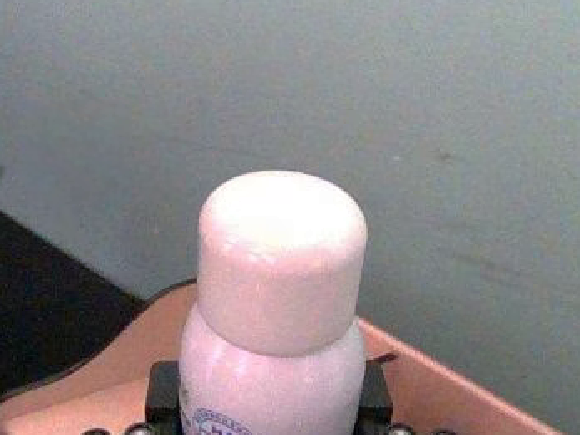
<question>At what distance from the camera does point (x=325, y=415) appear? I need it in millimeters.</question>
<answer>133 mm</answer>
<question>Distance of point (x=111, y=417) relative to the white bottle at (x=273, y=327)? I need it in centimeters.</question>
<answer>25.8 cm</answer>
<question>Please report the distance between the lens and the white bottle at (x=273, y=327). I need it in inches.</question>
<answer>4.8 in</answer>
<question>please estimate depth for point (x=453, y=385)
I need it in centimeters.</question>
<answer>33.5 cm</answer>
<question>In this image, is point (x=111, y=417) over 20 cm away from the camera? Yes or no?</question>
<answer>yes</answer>
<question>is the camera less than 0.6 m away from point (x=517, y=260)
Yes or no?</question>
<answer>yes</answer>
